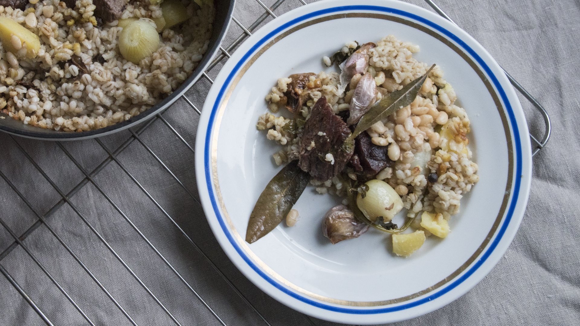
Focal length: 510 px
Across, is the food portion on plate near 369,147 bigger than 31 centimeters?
no
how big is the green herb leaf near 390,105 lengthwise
7.9 centimeters
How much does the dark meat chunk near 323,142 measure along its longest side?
5.9 centimeters
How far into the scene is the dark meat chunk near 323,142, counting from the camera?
35.5 centimeters
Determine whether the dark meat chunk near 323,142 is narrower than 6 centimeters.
yes
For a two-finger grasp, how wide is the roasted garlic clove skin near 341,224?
2.6 centimeters
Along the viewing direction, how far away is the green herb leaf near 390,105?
35.0 centimeters
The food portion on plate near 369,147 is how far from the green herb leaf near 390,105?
3.2 centimeters
